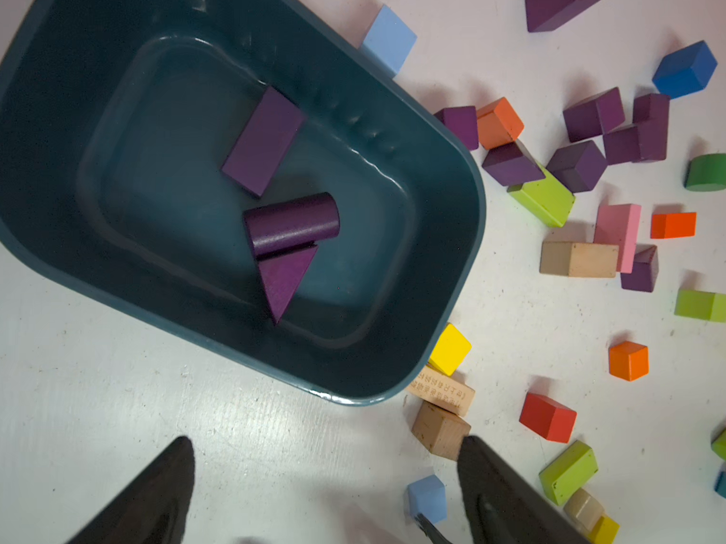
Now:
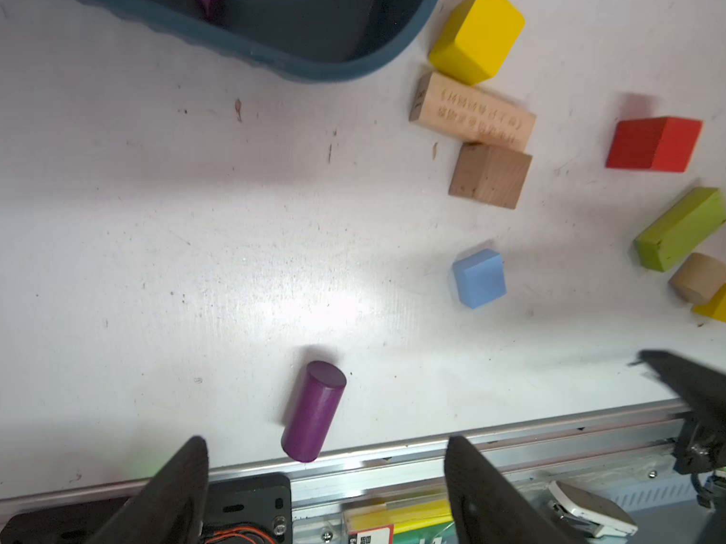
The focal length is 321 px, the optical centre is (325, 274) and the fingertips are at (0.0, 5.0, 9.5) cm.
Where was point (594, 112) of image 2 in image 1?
[512, 384]
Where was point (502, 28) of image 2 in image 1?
[457, 350]
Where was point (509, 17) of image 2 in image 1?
[461, 344]
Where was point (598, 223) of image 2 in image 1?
[514, 459]
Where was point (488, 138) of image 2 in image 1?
[442, 403]
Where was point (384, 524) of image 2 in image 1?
out of view
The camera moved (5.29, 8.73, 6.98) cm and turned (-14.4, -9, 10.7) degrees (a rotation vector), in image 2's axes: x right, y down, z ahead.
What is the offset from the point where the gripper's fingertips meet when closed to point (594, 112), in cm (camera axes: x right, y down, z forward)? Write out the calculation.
Same point in image 1: (512, 384)
Lens distortion: small, but non-square pixels can throw off triangulation
Estimated depth ≈ 21.6 cm
Right of the camera ≈ 18.2 cm
Down from the camera ≈ -10.3 cm
Offset = (right, down, depth) − fingertips = (18.2, -10.3, 21.6) − (0.0, 5.0, 9.5) = (18.2, -15.3, 12.1) cm
Is that point where the fingertips would close? no
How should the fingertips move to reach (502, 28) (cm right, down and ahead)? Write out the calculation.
Same point in image 1: (457, 350)
Lens distortion: small, but non-square pixels can throw off triangulation
Estimated depth ≈ 16.3 cm
Right of the camera ≈ 9.0 cm
Down from the camera ≈ -11.7 cm
Offset = (right, down, depth) − fingertips = (9.0, -11.7, 16.3) − (0.0, 5.0, 9.5) = (9.0, -16.7, 6.8) cm
Is that point where the fingertips would close? no
